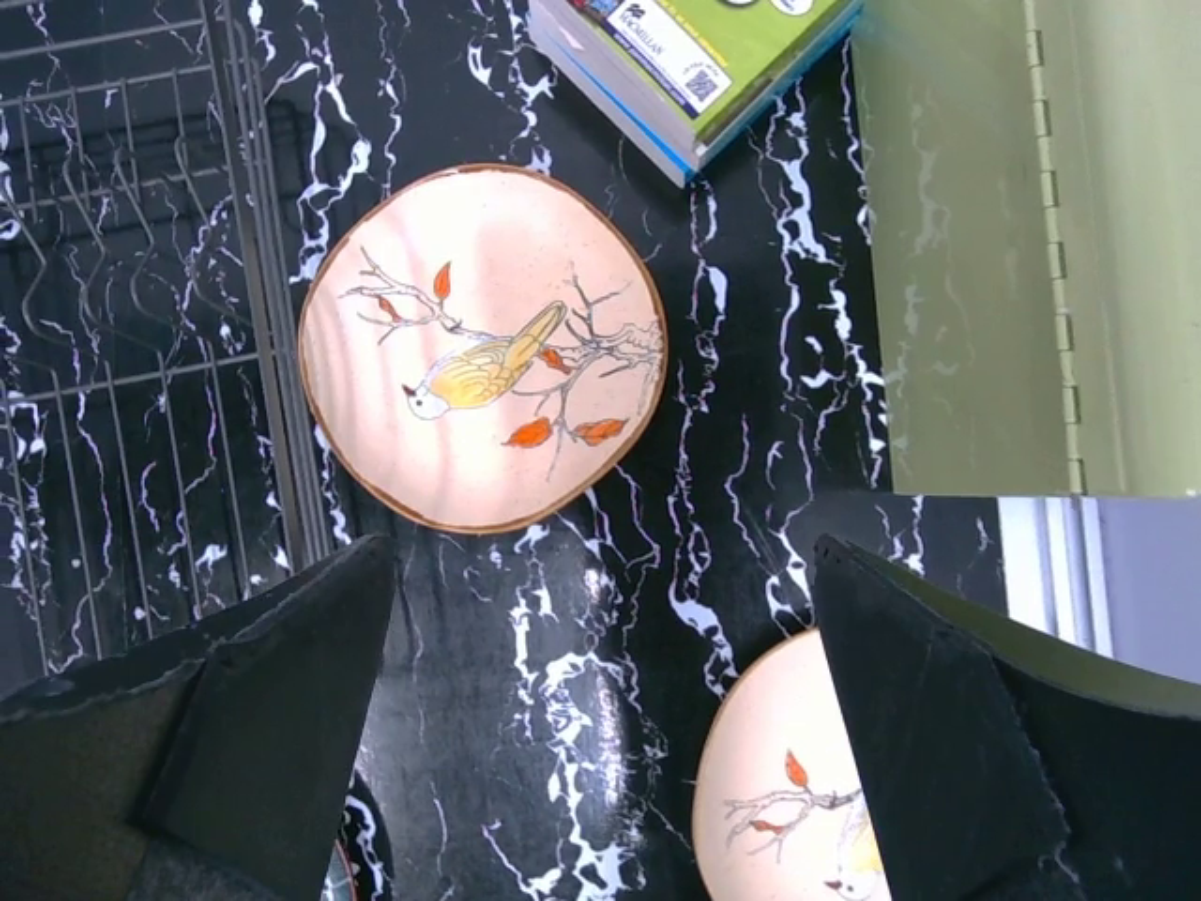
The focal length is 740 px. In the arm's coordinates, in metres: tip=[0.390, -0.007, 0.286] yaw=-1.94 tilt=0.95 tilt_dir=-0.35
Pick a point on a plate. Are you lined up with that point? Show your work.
Plate: pixel (481, 320)
Where the gripper would land if lowered straight down: (620, 532)
Error right in the picture ≈ -0.078 m
Error up in the picture ≈ 0.120 m
Picture right, in the arm's axes = (cos(yaw), sin(yaw)) = (cos(-1.94), sin(-1.94)) = (-0.361, -0.933)
Picture up, in the arm's axes = (-sin(yaw), cos(yaw)) = (0.933, -0.361)
Move = error right * picture right + error up * picture up = -0.078 * (-0.361, -0.933) + 0.120 * (0.933, -0.361) = (0.140, 0.029) m
New position = tip + move = (0.390, -0.007) + (0.140, 0.029) = (0.530, 0.022) m
Length of the move = sqrt(0.140^2 + 0.029^2) = 0.143 m
Lined up (within 0.02 m)? 0.143 >= 0.02, so no
